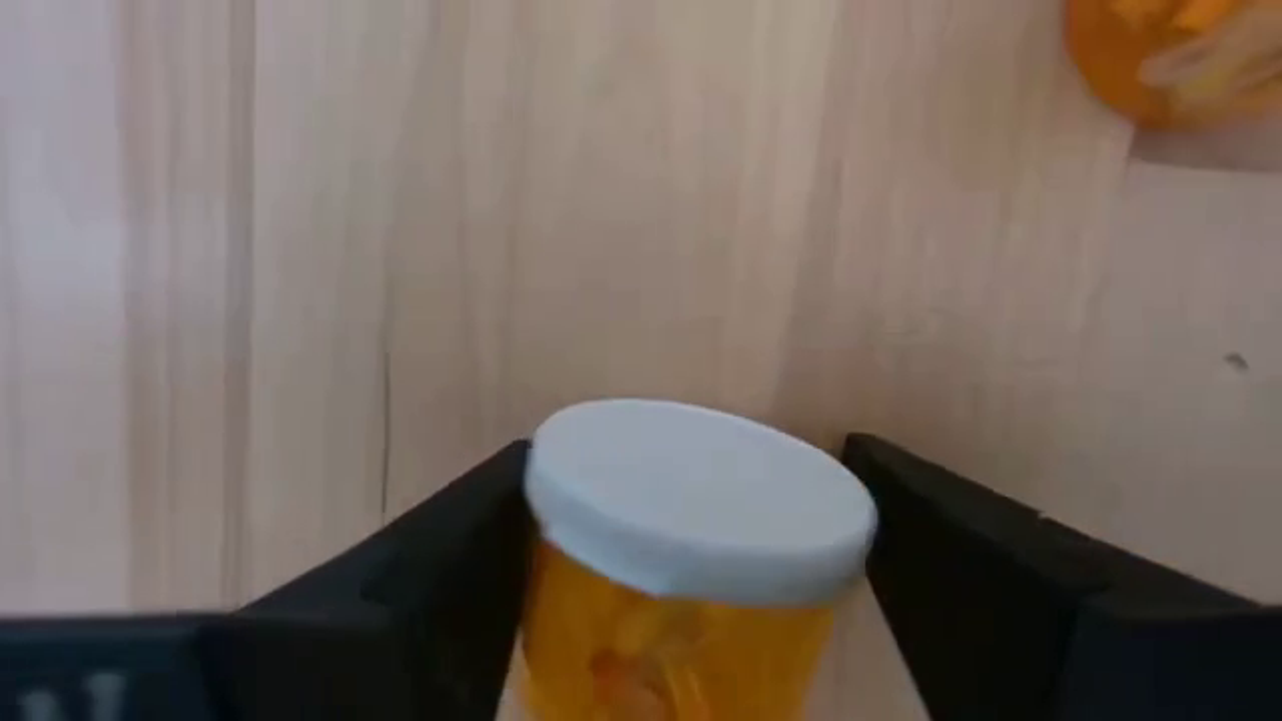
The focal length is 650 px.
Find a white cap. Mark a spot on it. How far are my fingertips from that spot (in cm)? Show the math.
Where the fingertips would meet: at (705, 470), depth ≈ 10.9 cm
White cap: at (706, 509), depth ≈ 7.5 cm
Forward = object depth - fingertip depth = 7.5 - 10.9 = -3.4 cm
Right of the fingertips ≈ -0.3 cm
Down from the fingertips ≈ -0.1 cm
Total distance = √(forward² + right² + down²) = √((-3.4)² + (-0.3)² + (-0.1)²) = 3.4 cm
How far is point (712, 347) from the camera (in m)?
0.104
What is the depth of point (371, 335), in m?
0.109
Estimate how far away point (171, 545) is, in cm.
11.9
